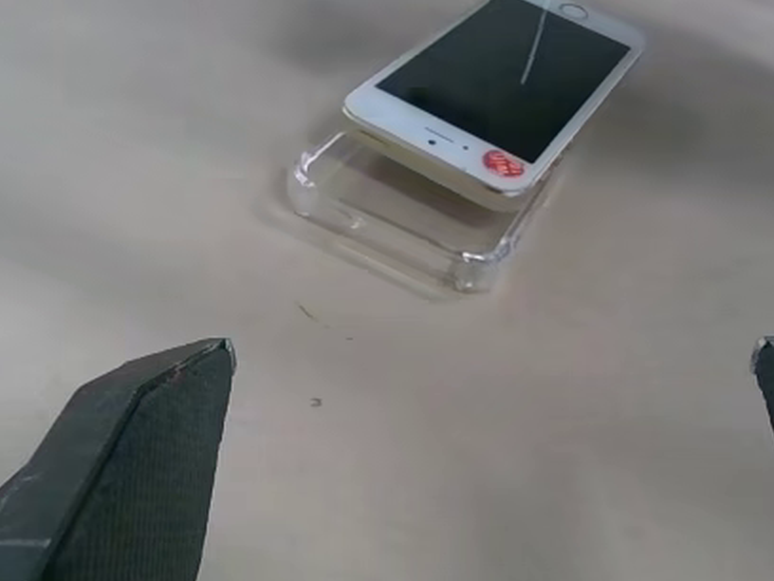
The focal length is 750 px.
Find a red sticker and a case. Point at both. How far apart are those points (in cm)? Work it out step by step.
Red sticker: at (501, 164), depth ≈ 19.5 cm
Case: at (397, 217), depth ≈ 19.4 cm
Gap in the image plane ≈ 3.1 cm
Depth gap = 19.5 - 19.4 = 0.1 cm
Total distance = sqrt(gap in the image plane^2 + depth gap^2) = sqrt(3.1^2 + 0.1^2) = 3.1 cm
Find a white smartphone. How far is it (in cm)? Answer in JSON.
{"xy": [480, 107], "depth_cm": 21.0}
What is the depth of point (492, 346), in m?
0.169
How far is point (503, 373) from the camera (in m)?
0.163
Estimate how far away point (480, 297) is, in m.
0.180
